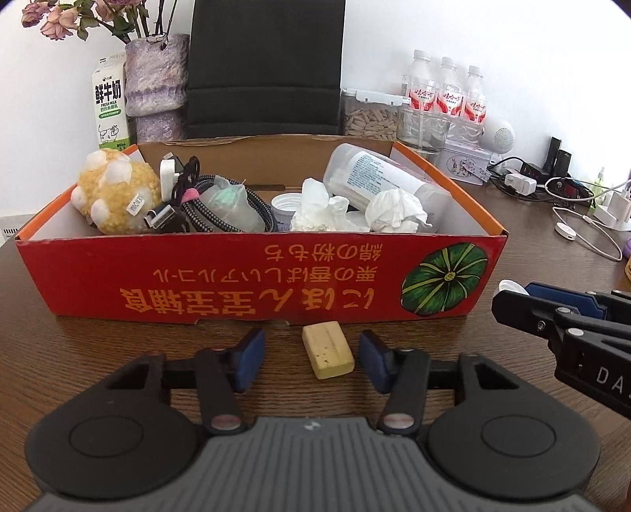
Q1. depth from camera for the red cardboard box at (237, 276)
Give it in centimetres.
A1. 14.9 centimetres

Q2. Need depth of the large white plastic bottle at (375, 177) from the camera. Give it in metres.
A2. 0.192 metres

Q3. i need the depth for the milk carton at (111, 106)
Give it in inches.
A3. 16.0 inches

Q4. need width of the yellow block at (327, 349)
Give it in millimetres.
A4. 23 millimetres

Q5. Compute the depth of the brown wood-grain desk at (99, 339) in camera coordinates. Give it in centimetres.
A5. 15.4 centimetres

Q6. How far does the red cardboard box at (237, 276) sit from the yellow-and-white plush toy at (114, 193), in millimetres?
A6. 100 millimetres

